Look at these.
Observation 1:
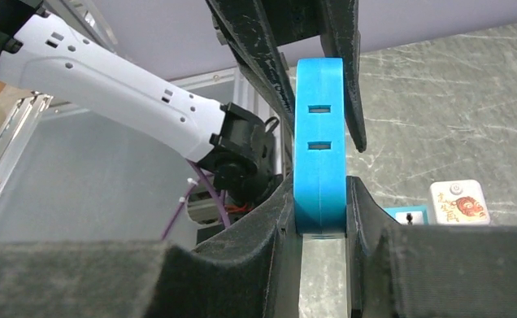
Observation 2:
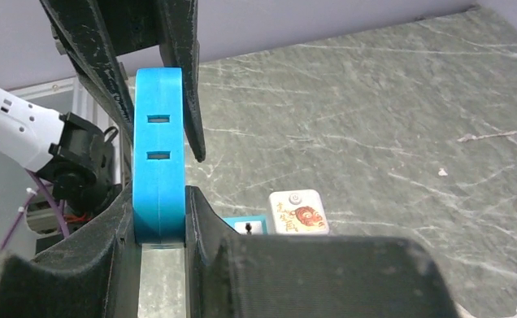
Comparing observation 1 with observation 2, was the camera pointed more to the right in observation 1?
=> no
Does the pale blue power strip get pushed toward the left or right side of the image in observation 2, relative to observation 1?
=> left
